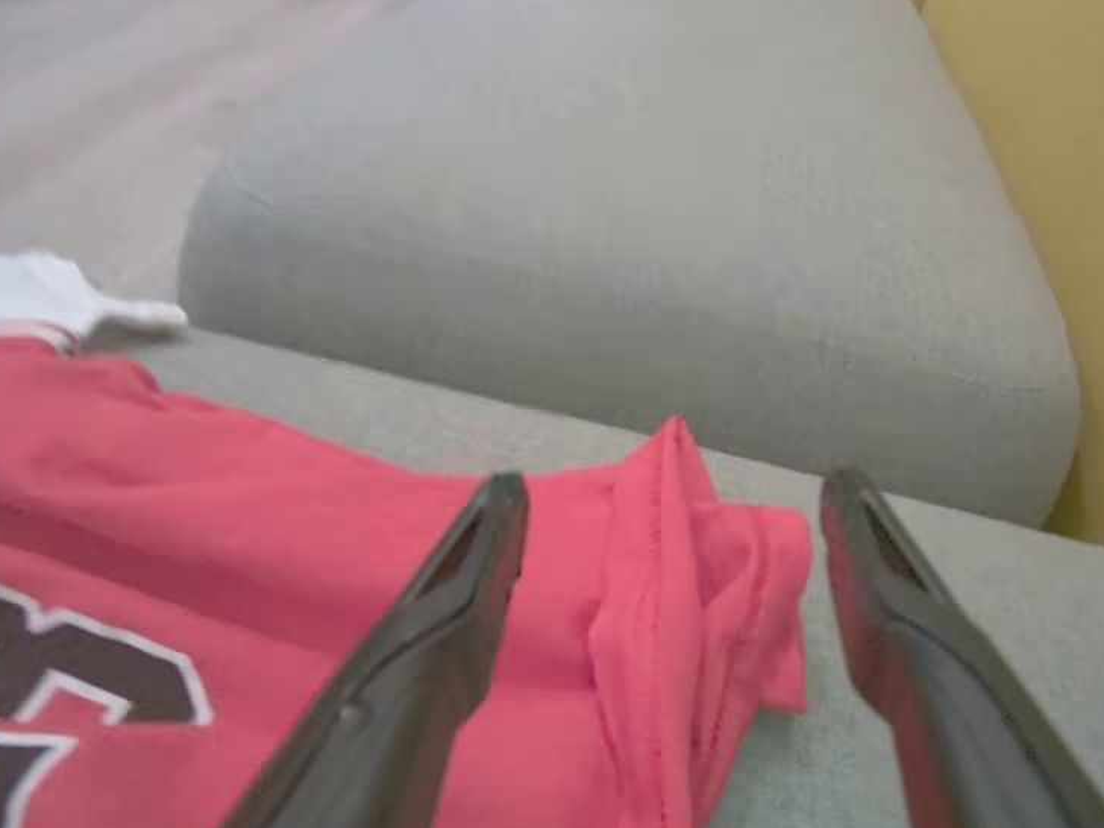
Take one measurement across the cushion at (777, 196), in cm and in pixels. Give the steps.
Actual size ≈ 49.2 cm
Edges: (306, 84), (1033, 258)
Size in the image = √((1033 − 306)² + (258 − 84)²) = 748 px
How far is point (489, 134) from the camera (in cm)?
44.7
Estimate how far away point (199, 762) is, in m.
0.140
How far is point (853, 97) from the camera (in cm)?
61.3
